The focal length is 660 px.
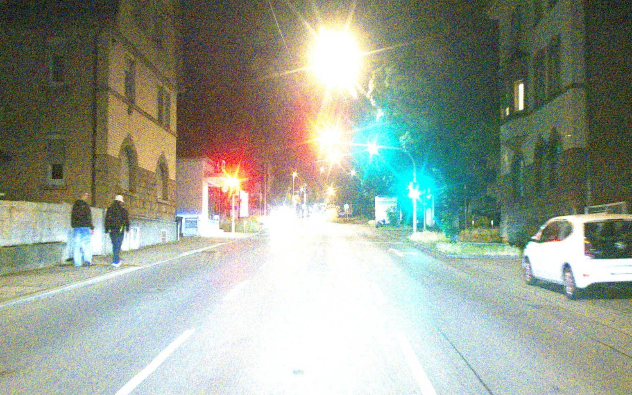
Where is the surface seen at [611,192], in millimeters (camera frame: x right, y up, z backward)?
(9556, 152, -21525)

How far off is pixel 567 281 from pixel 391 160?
4405 centimetres

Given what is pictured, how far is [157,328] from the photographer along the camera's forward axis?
29.0 ft

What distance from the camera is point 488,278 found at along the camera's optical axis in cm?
1607

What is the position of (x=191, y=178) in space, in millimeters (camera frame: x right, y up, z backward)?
(-6974, 1035, -36963)

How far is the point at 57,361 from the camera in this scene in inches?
269

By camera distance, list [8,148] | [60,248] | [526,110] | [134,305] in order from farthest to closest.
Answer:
[526,110]
[8,148]
[60,248]
[134,305]

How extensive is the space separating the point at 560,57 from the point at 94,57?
15730mm

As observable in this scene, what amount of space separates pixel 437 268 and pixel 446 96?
9.53 metres

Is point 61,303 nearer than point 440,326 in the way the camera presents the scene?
No

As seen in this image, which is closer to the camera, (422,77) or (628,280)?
(628,280)

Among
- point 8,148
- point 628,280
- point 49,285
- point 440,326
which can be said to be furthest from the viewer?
point 8,148

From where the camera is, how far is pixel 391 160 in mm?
56721

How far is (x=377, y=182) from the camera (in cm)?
7366

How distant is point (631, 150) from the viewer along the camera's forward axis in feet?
70.7

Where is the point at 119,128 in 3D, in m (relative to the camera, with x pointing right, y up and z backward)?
(-6.59, 2.19, -22.08)

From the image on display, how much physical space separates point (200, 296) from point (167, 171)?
56.4ft

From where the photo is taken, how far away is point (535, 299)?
12.1 metres

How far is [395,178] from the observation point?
56.8 metres

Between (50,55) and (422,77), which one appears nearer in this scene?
(50,55)

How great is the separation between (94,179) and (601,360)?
17.4m

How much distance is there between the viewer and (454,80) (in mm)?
26199

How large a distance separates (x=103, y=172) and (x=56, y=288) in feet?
30.7
